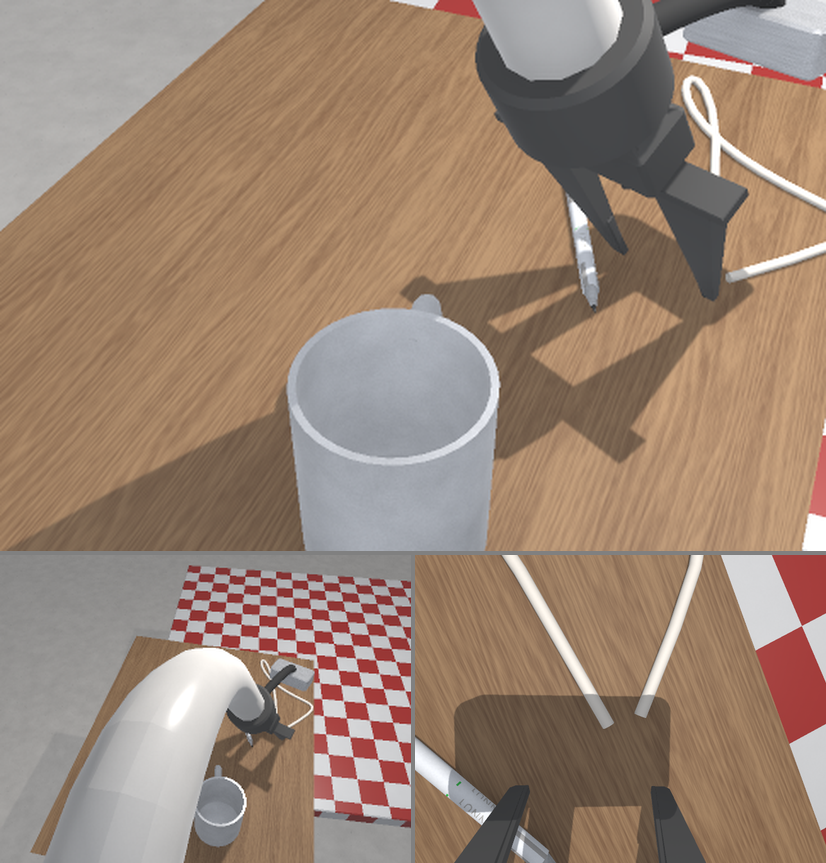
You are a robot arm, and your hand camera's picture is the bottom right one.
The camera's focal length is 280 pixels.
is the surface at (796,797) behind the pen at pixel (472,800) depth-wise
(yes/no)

yes

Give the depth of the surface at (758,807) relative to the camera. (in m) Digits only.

0.129

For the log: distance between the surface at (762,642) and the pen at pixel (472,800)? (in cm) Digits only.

13.7

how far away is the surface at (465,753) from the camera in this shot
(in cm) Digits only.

11.6

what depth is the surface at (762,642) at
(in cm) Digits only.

12.3

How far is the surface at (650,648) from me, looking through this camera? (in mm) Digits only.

119

